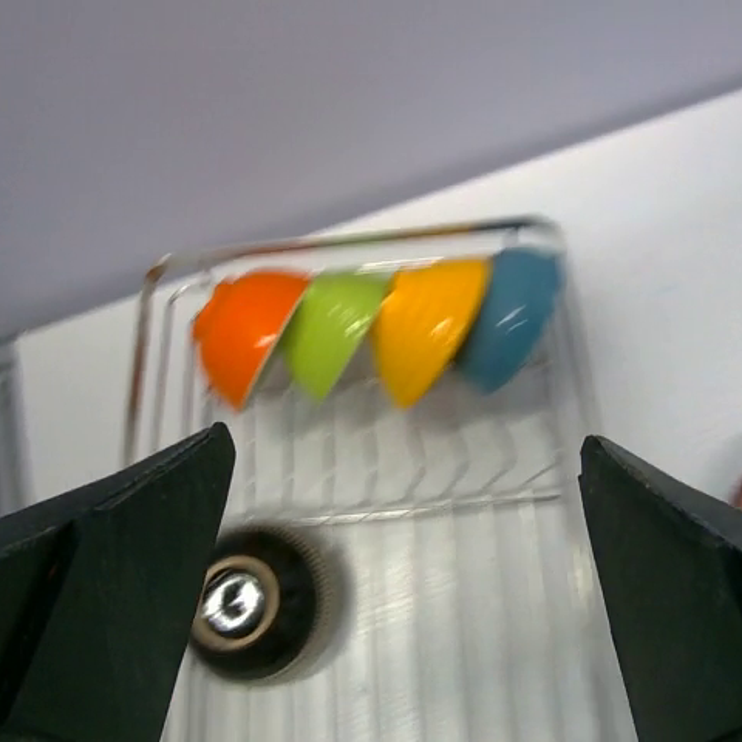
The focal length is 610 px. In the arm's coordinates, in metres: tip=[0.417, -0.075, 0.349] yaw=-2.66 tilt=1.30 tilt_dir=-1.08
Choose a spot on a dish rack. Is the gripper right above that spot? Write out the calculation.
Dish rack: pixel (442, 503)
Spot straight below the gripper: (449, 578)
Offset right in the image ≈ -0.005 m
Offset up in the image ≈ 0.057 m
Image right, in the arm's axes = (cos(yaw), sin(yaw)) = (cos(-2.66), sin(-2.66)) = (-0.886, -0.463)
Image up, in the arm's axes = (-sin(yaw), cos(yaw)) = (0.463, -0.886)
Move = offset right × image right + offset up × image up = -0.005 × (-0.886, -0.463) + 0.057 × (0.463, -0.886) = (0.031, -0.048) m
Goal = tip + move = (0.417, -0.075) + (0.031, -0.048) = (0.448, -0.123) m
Length of the move = √(0.031² + (-0.048)²) = 0.057 m
Lined up (within 0.02 m)? 0.057 ≥ 0.02, so no
